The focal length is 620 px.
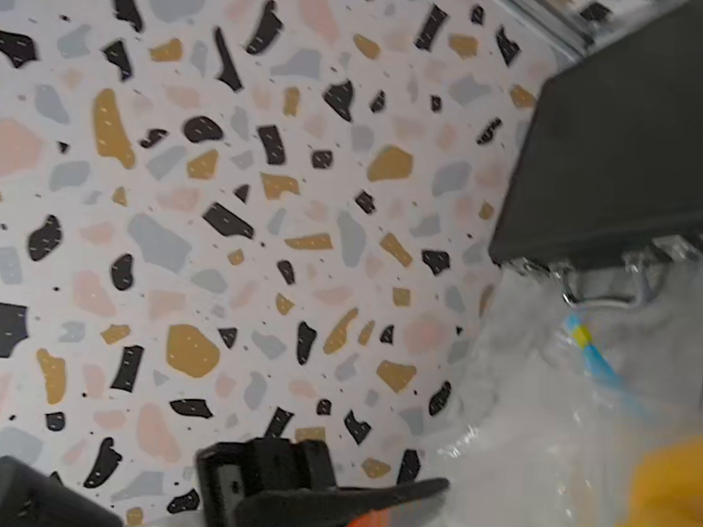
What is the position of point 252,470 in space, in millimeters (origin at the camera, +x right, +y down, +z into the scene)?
(-42, 85, 267)

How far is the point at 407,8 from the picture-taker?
79.8cm

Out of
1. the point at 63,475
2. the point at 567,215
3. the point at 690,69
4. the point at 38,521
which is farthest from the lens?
the point at 63,475

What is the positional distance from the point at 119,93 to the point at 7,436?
374 millimetres

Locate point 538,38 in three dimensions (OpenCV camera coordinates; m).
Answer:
(0.250, -0.268, 0.841)

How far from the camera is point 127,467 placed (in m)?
0.76

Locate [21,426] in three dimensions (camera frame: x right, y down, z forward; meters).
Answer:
(-0.365, 0.176, 0.728)

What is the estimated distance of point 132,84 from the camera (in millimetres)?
739

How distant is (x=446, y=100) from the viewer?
81.9cm

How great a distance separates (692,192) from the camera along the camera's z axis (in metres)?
0.43

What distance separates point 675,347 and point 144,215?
1.878ft

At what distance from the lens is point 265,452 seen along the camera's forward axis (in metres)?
0.27

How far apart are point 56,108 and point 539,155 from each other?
0.51 meters

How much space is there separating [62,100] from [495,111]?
0.50 m

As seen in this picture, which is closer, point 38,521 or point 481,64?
point 38,521

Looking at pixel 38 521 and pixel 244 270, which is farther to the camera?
pixel 244 270

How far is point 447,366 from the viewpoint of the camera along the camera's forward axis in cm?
84.0

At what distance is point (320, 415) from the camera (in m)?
0.80

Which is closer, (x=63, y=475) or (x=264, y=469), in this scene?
(x=264, y=469)

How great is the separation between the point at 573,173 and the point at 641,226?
0.417 ft

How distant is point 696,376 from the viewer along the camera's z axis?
431 millimetres

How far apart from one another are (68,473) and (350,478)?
13.29 inches

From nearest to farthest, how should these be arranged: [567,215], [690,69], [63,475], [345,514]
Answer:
[345,514]
[690,69]
[567,215]
[63,475]
